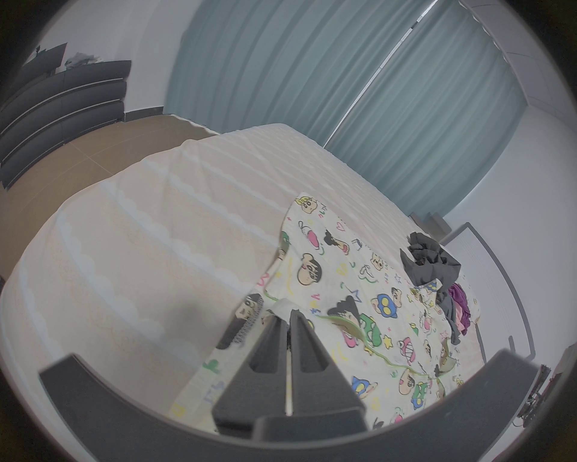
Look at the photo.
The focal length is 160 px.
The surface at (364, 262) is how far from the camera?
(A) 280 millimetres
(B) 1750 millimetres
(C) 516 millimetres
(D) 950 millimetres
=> (A) 280 millimetres
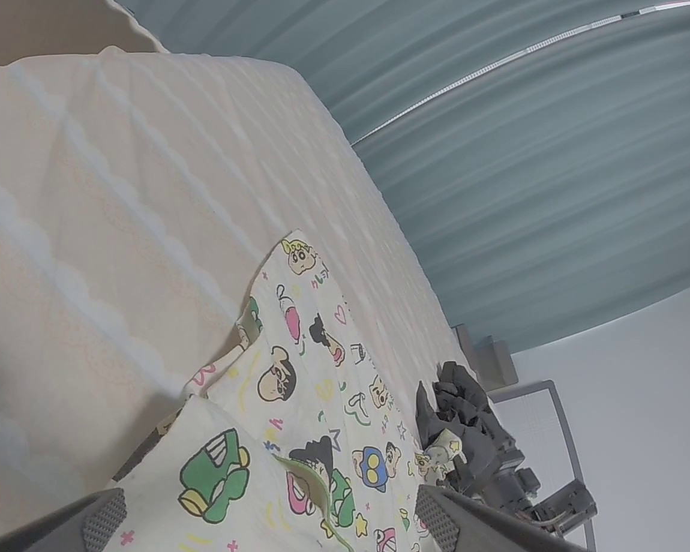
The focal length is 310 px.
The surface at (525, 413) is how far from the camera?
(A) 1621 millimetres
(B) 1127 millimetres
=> (A) 1621 millimetres
